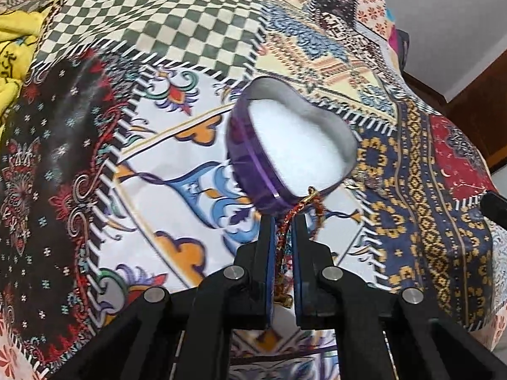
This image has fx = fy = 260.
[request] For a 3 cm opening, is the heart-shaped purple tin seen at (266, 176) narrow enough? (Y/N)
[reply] N
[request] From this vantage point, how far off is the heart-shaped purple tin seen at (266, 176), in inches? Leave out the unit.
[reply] 5.8
